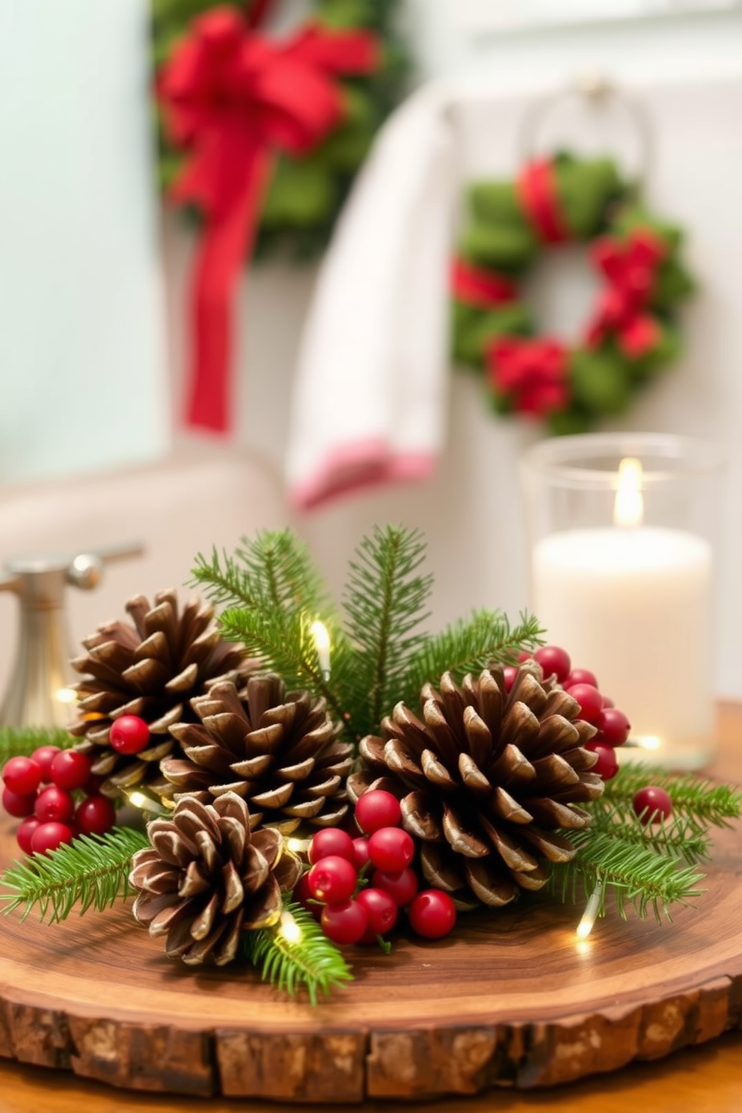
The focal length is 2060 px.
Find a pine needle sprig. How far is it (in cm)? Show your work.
Location: (624, 875)
Opposite edges: (554, 866), (702, 891)
Apparent size = √((702 − 554)² + (891 − 866)²) = 150 px
Actual size ≈ 4.8 cm
Depth = focal length × actual size ÷ apparent size = 2060 × 4.8 ÷ 150 = 65.9 cm
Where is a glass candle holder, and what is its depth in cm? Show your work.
Location: (632, 577)
Opposite edges: (598, 433), (675, 767)
Apparent size = √((675 − 598)² + (767 − 433)²) = 343 px
Actual size ≈ 13.3 cm
Depth = focal length × actual size ÷ apparent size = 2060 × 13.3 ÷ 343 = 79.9 cm
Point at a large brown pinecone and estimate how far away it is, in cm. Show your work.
Location: (486, 782)
Opposite edges: (486, 670), (488, 903)
Apparent size = √((488 − 486)² + (903 − 670)²) = 233 px
Actual size ≈ 7.4 cm
Depth = focal length × actual size ÷ apparent size = 2060 × 7.4 ÷ 233 = 65.4 cm
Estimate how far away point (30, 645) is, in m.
0.802
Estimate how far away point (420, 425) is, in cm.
117.8
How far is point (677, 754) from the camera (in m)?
0.795
